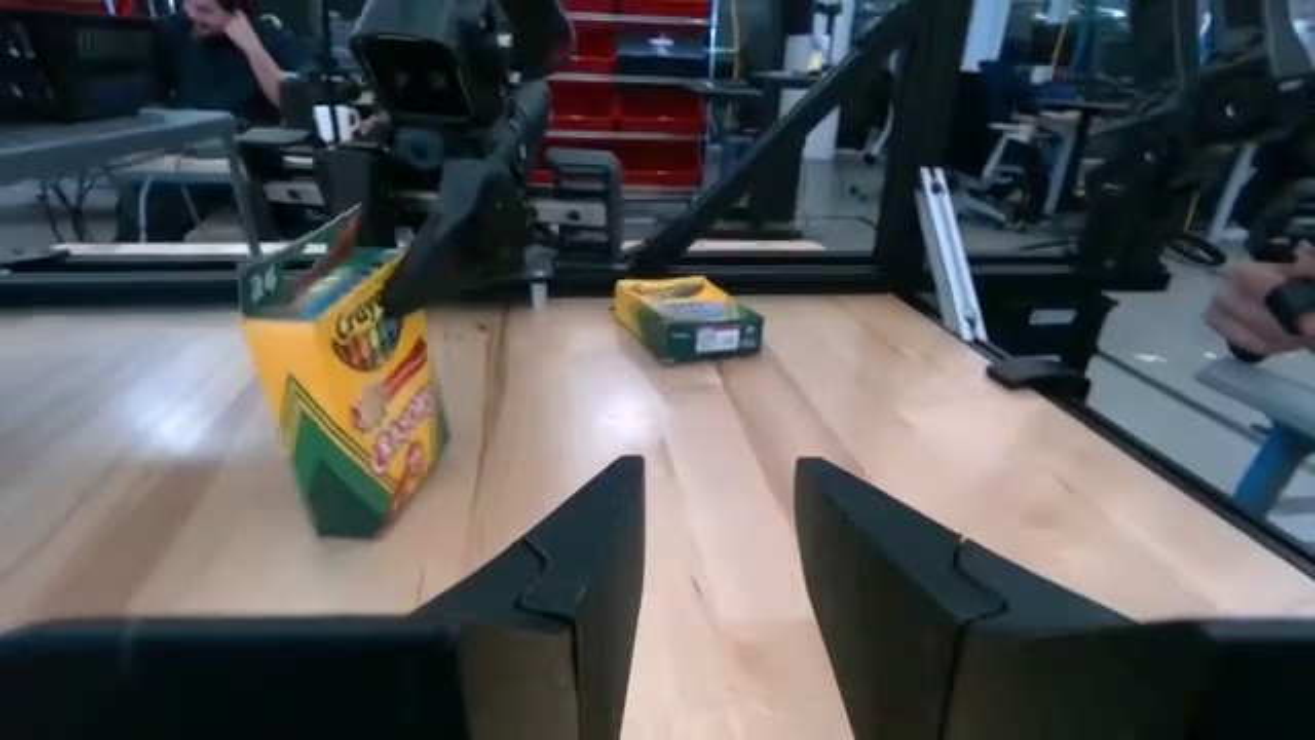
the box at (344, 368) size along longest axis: 11.3 centimeters
